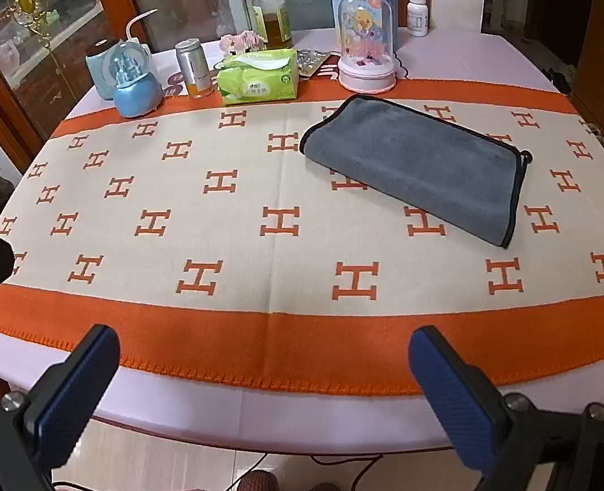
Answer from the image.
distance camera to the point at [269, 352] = 0.326 metres.
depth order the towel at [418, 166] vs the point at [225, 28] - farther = The point at [225, 28].
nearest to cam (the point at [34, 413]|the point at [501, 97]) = The point at [34, 413].
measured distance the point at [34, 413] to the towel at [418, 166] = 0.459 metres.
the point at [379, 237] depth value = 0.392 metres.
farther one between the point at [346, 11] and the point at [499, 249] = The point at [346, 11].
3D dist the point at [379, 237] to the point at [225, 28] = 0.804 metres.
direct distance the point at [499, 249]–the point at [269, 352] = 0.287 metres.
